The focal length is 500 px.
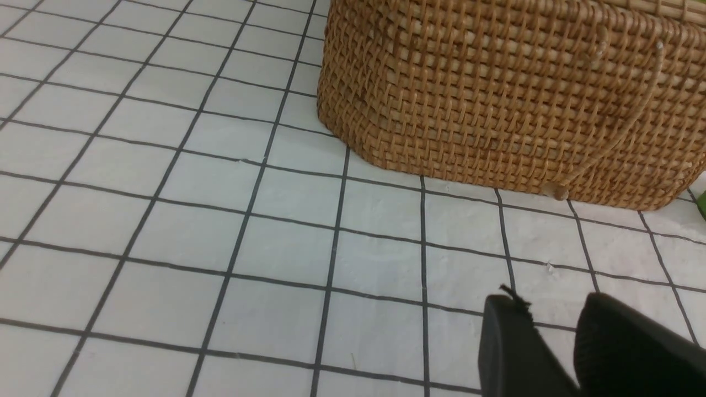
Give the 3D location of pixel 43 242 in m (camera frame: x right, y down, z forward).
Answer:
(-0.141, 0.017, 0.226)

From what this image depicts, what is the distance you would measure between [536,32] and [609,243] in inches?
5.14

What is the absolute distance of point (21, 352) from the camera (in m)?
0.192

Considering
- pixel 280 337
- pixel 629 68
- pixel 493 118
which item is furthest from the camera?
pixel 493 118

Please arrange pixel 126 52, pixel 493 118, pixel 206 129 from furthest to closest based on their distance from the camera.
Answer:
1. pixel 126 52
2. pixel 206 129
3. pixel 493 118

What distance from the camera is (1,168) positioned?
0.820 feet

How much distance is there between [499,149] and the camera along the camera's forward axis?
0.919ft

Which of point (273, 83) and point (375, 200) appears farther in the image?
point (273, 83)

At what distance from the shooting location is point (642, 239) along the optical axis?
0.967 ft

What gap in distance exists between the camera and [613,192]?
0.991ft

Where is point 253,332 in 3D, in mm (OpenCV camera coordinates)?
(-44, 55, 214)

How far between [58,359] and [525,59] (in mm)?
243

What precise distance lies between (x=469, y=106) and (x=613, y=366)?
0.187 m

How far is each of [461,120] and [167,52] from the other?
20.7 centimetres

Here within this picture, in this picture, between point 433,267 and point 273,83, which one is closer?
point 433,267

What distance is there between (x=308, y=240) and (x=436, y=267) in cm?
6.7

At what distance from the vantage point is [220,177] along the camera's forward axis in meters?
0.271

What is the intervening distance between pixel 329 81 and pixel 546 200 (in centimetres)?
15.0

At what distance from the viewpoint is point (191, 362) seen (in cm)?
20.0

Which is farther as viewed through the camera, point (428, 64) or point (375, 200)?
point (375, 200)

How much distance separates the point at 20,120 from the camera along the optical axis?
10.80 inches

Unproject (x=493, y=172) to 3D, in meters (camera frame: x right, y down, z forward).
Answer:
(0.081, -0.019, 0.293)

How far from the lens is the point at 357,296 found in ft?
0.769
